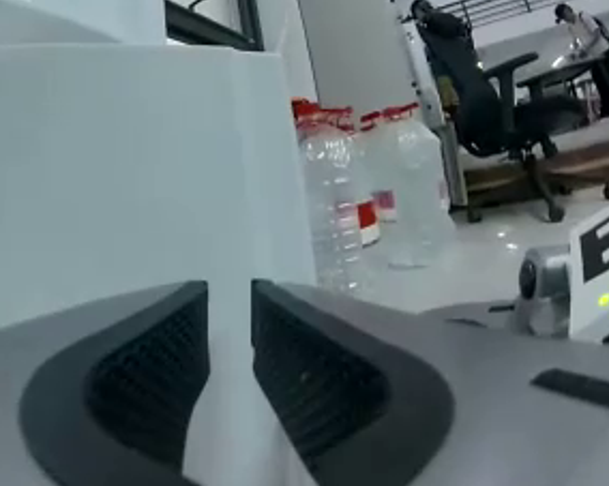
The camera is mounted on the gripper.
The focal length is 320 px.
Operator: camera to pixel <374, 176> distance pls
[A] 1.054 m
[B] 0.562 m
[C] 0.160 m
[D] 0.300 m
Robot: A
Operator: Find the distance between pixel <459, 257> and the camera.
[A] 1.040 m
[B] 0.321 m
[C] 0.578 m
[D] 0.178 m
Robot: A
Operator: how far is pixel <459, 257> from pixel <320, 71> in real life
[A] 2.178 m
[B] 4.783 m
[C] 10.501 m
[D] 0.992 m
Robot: D
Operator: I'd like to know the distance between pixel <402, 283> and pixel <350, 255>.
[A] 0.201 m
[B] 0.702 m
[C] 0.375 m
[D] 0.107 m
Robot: A
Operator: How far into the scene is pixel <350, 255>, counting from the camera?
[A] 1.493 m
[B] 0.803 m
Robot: B
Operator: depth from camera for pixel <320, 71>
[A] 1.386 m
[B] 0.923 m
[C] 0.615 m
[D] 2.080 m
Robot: A
